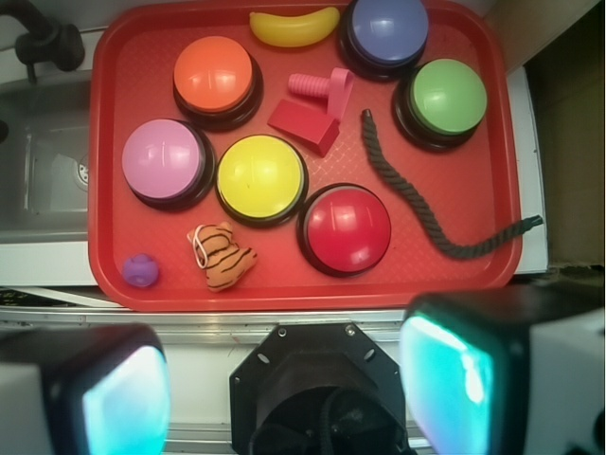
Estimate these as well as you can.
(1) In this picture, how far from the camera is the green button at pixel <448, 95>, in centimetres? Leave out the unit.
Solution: 25.8
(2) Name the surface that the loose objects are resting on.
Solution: A red plastic tray
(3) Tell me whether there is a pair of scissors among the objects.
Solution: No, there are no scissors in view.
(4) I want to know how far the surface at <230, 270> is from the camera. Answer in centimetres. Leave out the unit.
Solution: 26.6
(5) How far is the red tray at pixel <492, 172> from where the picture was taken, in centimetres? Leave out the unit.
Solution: 30.2
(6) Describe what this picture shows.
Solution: Seen from above between two glowing gripper fingers, a tray beside a sink holds six round push buttons in different colors, a toy banana, a dark rope, a striped toy, a small purple ball and some pink and red pieces.
